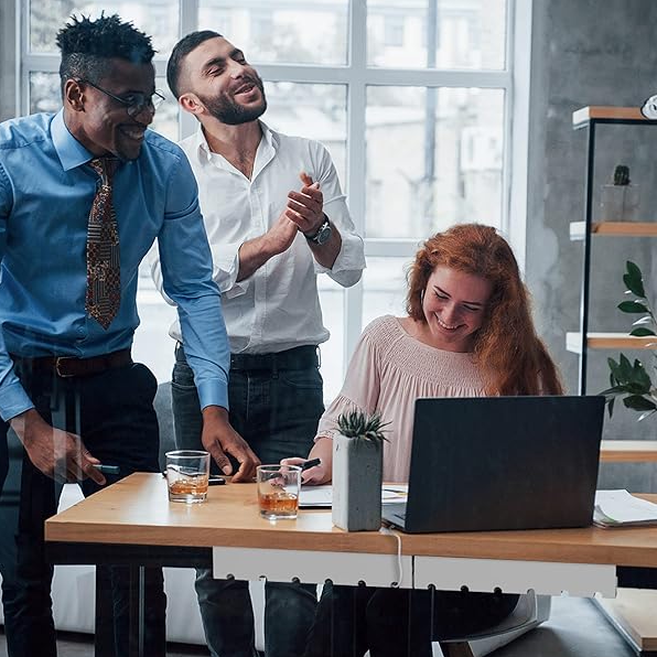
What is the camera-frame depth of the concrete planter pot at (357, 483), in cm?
160.4
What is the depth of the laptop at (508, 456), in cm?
156.2
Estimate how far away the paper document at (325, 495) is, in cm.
185.5
